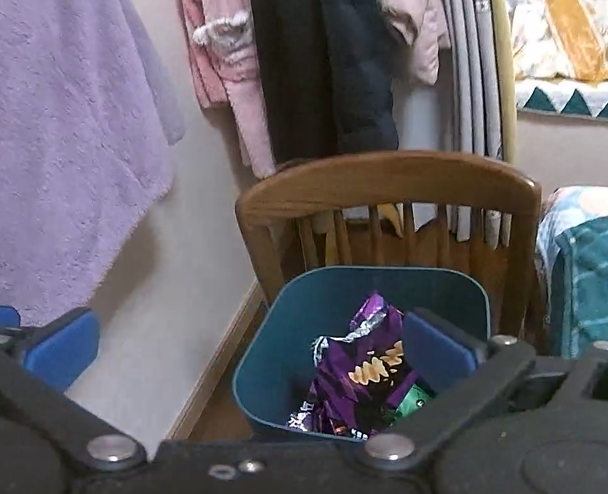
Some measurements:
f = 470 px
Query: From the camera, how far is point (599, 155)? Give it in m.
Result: 1.342m
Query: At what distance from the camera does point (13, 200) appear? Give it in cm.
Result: 52.3cm
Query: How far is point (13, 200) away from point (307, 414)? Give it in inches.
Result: 17.6in
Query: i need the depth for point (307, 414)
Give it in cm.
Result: 43.9cm
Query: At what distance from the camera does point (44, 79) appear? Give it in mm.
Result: 561mm
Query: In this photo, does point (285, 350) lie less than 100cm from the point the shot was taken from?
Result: Yes
